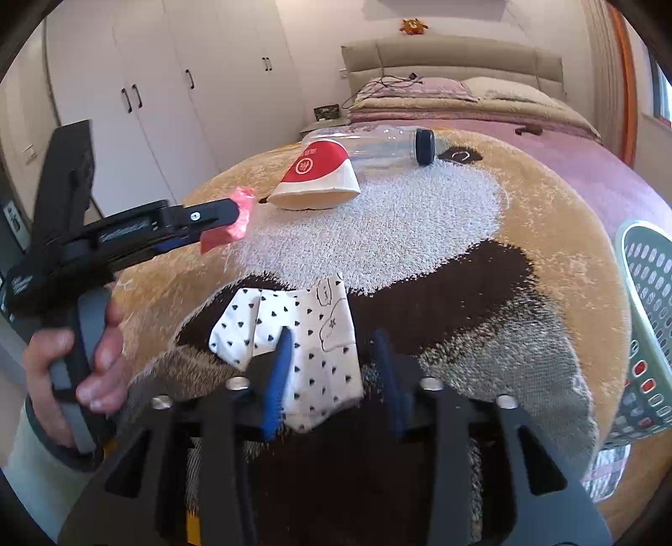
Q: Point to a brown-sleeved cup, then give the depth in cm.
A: No brown-sleeved cup visible
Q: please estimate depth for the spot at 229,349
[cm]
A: 12.8 cm
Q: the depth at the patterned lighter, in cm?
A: No patterned lighter in this image
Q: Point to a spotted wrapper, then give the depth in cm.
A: 311,336, 12.8 cm
